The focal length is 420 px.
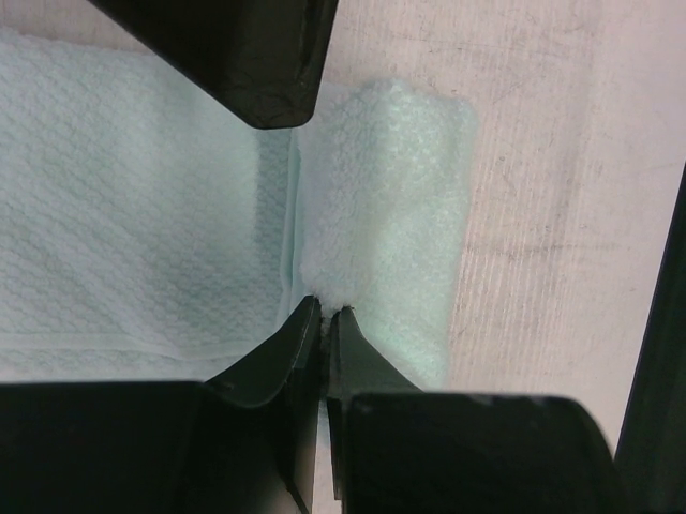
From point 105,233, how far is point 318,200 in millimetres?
79

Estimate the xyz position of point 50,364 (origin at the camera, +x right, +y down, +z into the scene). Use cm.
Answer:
(-10.9, 3.9, 15.6)

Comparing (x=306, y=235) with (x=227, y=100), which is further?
(x=306, y=235)

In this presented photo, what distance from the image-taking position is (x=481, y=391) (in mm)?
221

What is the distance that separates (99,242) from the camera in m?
0.154

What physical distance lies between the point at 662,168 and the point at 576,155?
0.062 metres

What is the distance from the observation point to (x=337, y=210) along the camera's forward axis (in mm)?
155

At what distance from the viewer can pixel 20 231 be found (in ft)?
0.476

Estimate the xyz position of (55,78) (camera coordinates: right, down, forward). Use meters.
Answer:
(-0.096, -0.062, 0.140)

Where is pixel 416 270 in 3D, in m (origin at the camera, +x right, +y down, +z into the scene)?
(0.032, 0.004, 0.176)

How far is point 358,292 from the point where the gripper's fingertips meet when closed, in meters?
0.016

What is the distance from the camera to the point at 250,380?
78 millimetres

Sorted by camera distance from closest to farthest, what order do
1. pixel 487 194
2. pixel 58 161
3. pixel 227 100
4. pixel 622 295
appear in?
pixel 227 100, pixel 58 161, pixel 487 194, pixel 622 295

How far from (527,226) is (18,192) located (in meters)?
0.215

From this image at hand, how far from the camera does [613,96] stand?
21.0 centimetres

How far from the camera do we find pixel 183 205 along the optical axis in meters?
0.160

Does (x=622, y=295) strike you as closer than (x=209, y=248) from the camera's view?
No

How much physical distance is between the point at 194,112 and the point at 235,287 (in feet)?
0.225

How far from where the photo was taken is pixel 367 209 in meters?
0.158

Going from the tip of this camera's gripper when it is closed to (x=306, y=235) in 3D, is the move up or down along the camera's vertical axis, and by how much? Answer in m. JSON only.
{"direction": "up", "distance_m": 0.027}

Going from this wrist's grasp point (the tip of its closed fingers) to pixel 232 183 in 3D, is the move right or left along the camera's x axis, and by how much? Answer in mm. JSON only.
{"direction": "left", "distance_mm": 37}

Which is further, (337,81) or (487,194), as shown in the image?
(487,194)

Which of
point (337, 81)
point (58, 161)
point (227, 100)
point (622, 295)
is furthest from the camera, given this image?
point (622, 295)

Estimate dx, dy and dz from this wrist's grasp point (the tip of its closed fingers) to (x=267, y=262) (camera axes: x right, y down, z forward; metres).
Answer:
(-0.025, -0.017, 0.024)

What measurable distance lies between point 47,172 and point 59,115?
2.0 cm

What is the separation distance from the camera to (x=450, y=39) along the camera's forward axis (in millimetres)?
179

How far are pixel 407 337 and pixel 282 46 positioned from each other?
0.135 meters
